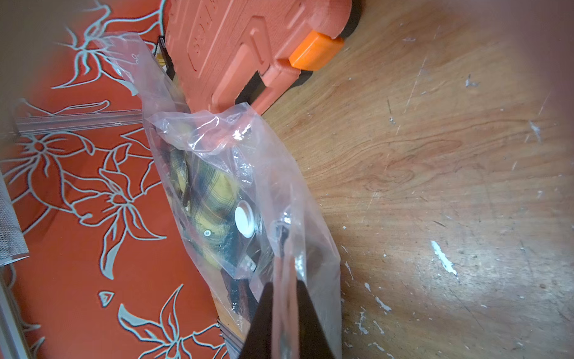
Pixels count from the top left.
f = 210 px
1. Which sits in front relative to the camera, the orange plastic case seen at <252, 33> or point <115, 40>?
the orange plastic case seen at <252, 33>
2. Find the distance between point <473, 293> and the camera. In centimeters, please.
around 16.8 cm
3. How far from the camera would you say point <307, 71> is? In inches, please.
around 8.0 in
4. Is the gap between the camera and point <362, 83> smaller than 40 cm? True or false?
true
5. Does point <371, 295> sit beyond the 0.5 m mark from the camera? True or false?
false
